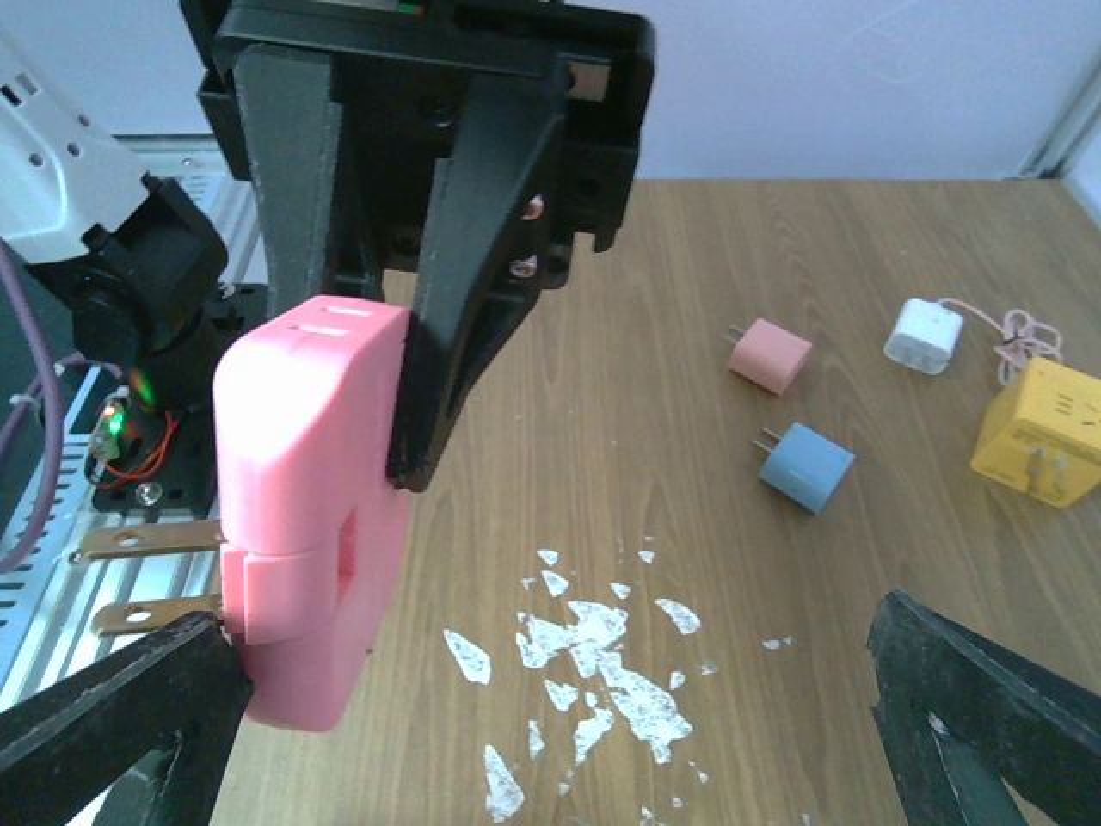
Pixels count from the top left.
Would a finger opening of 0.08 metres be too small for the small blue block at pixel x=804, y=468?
No.
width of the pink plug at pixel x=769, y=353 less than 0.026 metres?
No.
